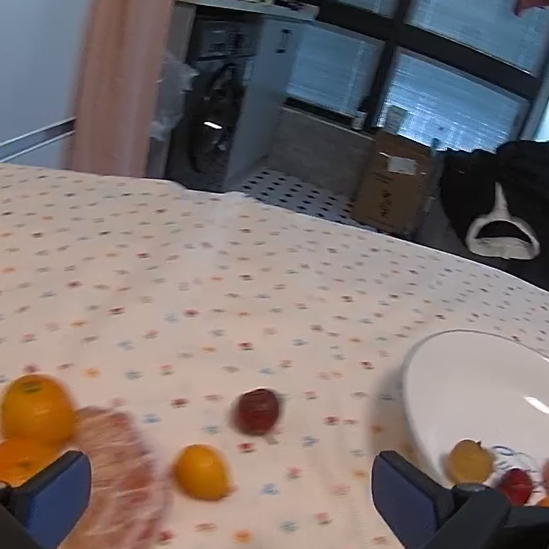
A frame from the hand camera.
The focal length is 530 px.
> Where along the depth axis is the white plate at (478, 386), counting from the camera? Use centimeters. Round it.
About 35 cm.
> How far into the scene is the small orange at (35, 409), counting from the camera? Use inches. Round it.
About 9 in.
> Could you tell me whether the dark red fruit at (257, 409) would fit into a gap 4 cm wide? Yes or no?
Yes.
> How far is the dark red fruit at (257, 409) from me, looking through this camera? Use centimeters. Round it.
About 28 cm.
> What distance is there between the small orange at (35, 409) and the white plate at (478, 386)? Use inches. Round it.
About 11 in.
